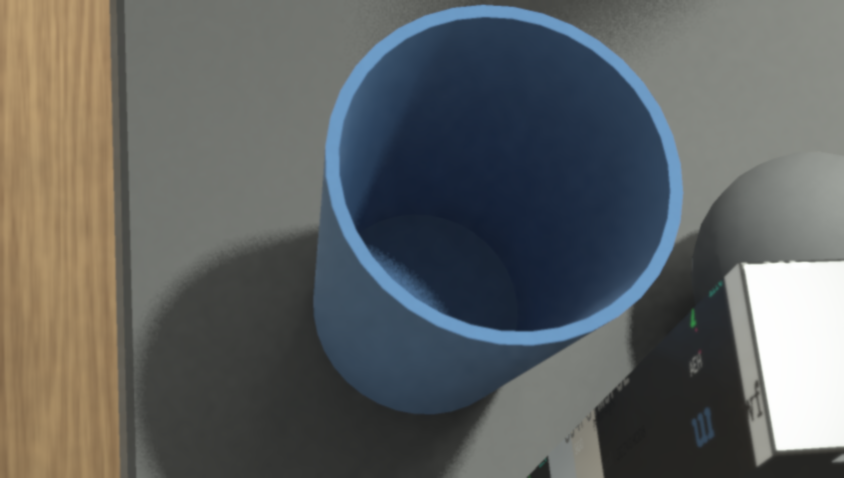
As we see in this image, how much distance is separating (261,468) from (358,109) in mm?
105

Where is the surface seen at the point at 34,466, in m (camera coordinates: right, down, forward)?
(-0.261, 0.153, 1.384)

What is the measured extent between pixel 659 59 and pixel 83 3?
0.99 metres

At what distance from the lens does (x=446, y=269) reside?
21.43 inches

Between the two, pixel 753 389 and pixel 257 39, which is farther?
pixel 257 39

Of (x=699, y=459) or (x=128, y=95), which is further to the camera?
(x=128, y=95)

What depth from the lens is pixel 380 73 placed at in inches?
18.36

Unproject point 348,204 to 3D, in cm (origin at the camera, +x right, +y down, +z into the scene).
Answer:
(-1.8, -0.9, 51.5)

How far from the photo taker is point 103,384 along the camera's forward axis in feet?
4.64

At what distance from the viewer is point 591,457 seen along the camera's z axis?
0.47 meters

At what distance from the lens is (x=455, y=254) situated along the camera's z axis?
54.6cm

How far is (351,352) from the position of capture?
504mm

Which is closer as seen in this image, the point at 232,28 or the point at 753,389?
the point at 753,389

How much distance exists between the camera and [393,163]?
51.8cm

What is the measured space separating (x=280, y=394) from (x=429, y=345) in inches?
3.21

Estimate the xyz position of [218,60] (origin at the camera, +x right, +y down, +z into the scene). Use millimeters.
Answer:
(-55, -48, 557)

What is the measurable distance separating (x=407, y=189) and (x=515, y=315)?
0.04 metres

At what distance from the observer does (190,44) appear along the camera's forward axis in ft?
1.83

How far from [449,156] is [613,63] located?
66 millimetres

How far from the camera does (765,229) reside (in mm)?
510

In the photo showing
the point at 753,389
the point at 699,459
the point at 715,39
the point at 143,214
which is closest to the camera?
the point at 753,389

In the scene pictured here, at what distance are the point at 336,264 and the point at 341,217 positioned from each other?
0.078ft

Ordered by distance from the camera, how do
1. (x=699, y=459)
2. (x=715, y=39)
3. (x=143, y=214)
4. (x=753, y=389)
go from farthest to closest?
(x=715, y=39) → (x=143, y=214) → (x=699, y=459) → (x=753, y=389)
